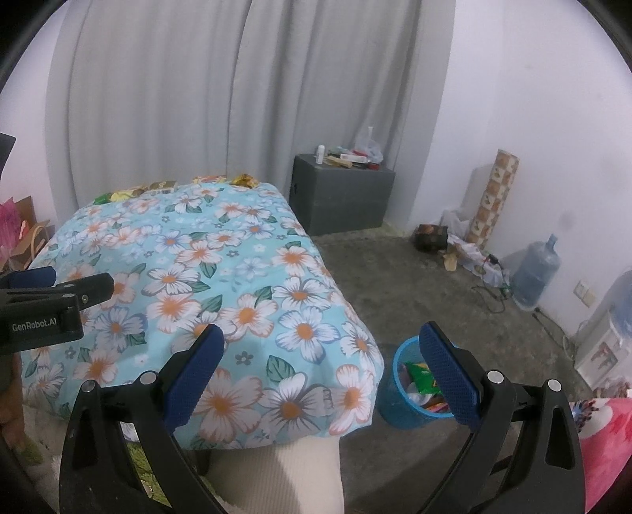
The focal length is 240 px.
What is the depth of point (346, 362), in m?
0.221
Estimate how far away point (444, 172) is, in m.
1.417
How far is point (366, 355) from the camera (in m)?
0.245
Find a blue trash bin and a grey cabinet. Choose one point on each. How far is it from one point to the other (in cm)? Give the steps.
Blue trash bin: pixel (413, 385), depth ≈ 52.0 cm
Grey cabinet: pixel (341, 195), depth ≈ 130.8 cm
Gap across the image ≈ 68.0 cm
Depth gap = 130.8 - 52.0 = 78.8 cm
Distance = sqrt(gap across the image^2 + depth gap^2) = sqrt(68.0^2 + 78.8^2) = 104.1 cm
